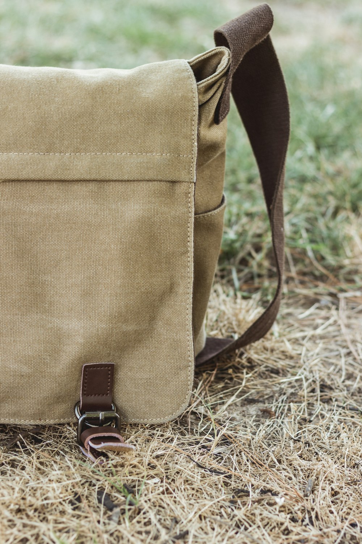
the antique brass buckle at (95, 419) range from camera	577 mm
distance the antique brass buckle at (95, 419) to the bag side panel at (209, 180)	217 mm
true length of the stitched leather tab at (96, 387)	38 mm
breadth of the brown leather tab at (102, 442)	24 mm
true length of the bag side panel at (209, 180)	252 mm
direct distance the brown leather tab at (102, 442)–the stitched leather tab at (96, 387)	43 mm
